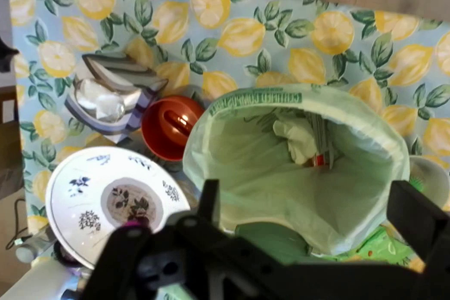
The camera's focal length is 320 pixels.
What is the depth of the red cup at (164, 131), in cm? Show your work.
Actual span ~ 12.9 cm
Edges: (154, 153), (181, 96)
Span in the image = sqrt((181 - 154)**2 + (153 - 96)**2) = 63 px
Depth = focal length * actual span / span in the image = 320 * 12.9 / 63 = 65.5 cm
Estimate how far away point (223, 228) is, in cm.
46.7
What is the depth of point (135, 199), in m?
0.750
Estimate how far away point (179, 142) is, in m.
0.674
